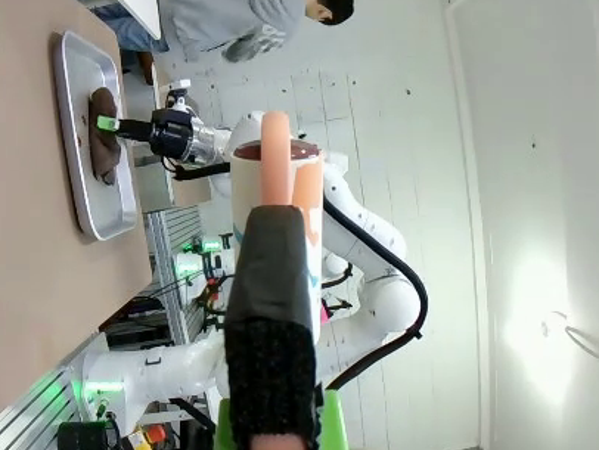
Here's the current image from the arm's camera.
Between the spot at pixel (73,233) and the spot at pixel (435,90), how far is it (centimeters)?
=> 381.8 cm.
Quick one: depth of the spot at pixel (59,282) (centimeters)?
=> 70.0 cm.
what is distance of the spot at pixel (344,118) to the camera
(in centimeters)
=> 416.4 cm.
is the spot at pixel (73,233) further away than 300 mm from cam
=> Yes.
